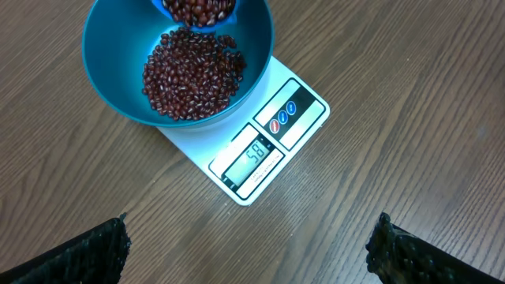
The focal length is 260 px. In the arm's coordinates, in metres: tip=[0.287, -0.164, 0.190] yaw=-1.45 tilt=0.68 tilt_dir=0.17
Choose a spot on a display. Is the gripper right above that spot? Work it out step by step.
Display: at (255, 154)
Spot straight below the gripper: (258, 211)
Offset right in the image ≈ -0.004 m
Offset up in the image ≈ 0.062 m
Image right, in the arm's axes = (cos(yaw), sin(yaw)) = (cos(-1.45), sin(-1.45)) = (0.121, -0.993)
Image up, in the arm's axes = (-sin(yaw), cos(yaw)) = (0.993, 0.121)
Move = offset right × image right + offset up × image up = -0.004 × (0.121, -0.993) + 0.062 × (0.993, 0.121) = (0.061, 0.011) m
Target = tip + move = (0.287, -0.164) + (0.061, 0.011) = (0.348, -0.153) m
Distance to move = √(0.061² + 0.011²) = 0.062 m
Lined up (within 0.02 m)? 0.062 ≥ 0.02, so no
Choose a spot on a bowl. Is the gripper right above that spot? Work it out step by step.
Bowl: at (125, 26)
Spot straight below the gripper: (258, 211)
Offset right in the image ≈ -0.135 m
Offset up in the image ≈ 0.183 m
Image right, in the arm's axes = (cos(yaw), sin(yaw)) = (cos(-1.45), sin(-1.45)) = (0.121, -0.993)
Image up, in the arm's axes = (-sin(yaw), cos(yaw)) = (0.993, 0.121)
Move = offset right × image right + offset up × image up = -0.135 × (0.121, -0.993) + 0.183 × (0.993, 0.121) = (0.165, 0.156) m
Target = tip + move = (0.287, -0.164) + (0.165, 0.156) = (0.452, -0.008) m
Distance to move = √(0.165² + 0.156²) = 0.227 m
Lined up (within 0.02 m)? 0.227 ≥ 0.02, so no
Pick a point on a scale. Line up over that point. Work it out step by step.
Scale: at (241, 148)
Spot straight below the gripper: (258, 211)
Offset right in the image ≈ -0.019 m
Offset up in the image ≈ 0.068 m
Image right, in the arm's axes = (cos(yaw), sin(yaw)) = (cos(-1.45), sin(-1.45)) = (0.121, -0.993)
Image up, in the arm's axes = (-sin(yaw), cos(yaw)) = (0.993, 0.121)
Move = offset right × image right + offset up × image up = -0.019 × (0.121, -0.993) + 0.068 × (0.993, 0.121) = (0.065, 0.027) m
Target = tip + move = (0.287, -0.164) + (0.065, 0.027) = (0.352, -0.137) m
Distance to move = √(0.065² + 0.027²) = 0.070 m
Already lined up (within 0.02 m)? 0.070 ≥ 0.02, so no
